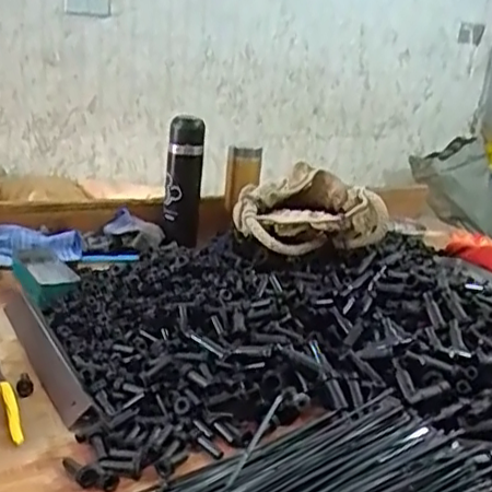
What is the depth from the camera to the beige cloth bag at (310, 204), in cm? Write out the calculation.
Edges: (232, 219), (383, 200)
Physical size parallel to the image plane ≈ 25.2 cm
Apparent size = √((383 - 232)² + (219 - 200)²) = 152 px
Focal length ≈ 670 px
Distance = focal length · physical size / apparent size = 670 · 25.2 / 152 = 111.1 cm
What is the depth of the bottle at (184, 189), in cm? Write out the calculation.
Edges: (189, 115), (179, 245)
Physical size parallel to the image plane ≈ 23.4 cm
Apparent size = √((189 - 179)² + (245 - 115)²) = 130 px
Distance = focal length · physical size / apparent size = 670 · 23.4 / 130 = 120.6 cm
